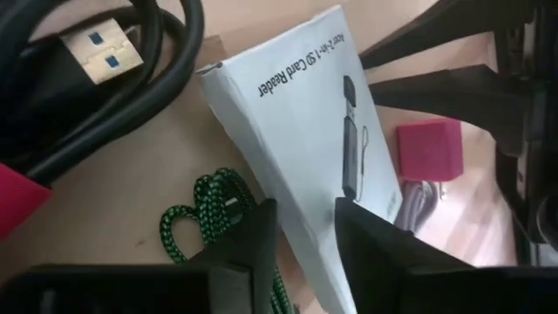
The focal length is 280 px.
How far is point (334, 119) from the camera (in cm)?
11.3
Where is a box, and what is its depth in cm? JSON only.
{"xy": [288, 92], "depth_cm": 9.5}
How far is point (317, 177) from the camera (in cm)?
10.4
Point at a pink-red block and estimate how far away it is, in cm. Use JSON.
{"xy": [429, 138], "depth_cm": 16.9}
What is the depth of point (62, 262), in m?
0.074
